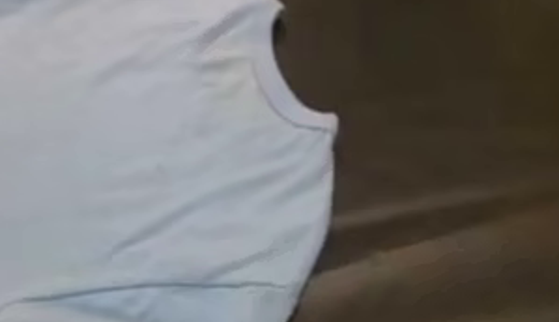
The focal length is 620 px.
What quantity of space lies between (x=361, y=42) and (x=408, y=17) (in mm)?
50

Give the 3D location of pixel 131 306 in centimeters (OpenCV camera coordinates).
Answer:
(-7.5, 7.3, 30.1)

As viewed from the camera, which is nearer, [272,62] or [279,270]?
[279,270]

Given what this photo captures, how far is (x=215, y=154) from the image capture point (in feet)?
1.311

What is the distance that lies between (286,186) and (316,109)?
89mm

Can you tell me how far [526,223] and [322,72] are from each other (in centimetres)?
19.1

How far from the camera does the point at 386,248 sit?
0.346 m

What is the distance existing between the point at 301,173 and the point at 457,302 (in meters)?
0.117

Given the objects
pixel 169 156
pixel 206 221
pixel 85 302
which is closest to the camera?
pixel 85 302

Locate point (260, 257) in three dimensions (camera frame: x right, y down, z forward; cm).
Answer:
(-1.1, 5.2, 33.0)

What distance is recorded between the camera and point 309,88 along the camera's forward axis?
466mm

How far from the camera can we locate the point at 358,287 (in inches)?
12.80

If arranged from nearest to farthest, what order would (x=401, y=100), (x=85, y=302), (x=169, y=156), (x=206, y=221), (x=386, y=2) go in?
(x=85, y=302), (x=206, y=221), (x=169, y=156), (x=401, y=100), (x=386, y=2)

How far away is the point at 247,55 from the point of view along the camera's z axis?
19.05 inches

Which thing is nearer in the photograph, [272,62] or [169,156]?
[169,156]

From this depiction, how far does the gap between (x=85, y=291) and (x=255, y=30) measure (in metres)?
0.278

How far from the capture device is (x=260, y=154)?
1.308 ft

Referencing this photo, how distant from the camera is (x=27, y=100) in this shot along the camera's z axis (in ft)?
1.457

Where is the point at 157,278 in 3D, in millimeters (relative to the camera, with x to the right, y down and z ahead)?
(-64, 61, 316)

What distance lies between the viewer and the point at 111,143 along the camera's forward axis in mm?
407

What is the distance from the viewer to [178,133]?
415mm

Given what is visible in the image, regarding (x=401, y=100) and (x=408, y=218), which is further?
(x=401, y=100)

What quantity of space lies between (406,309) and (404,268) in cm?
2.7
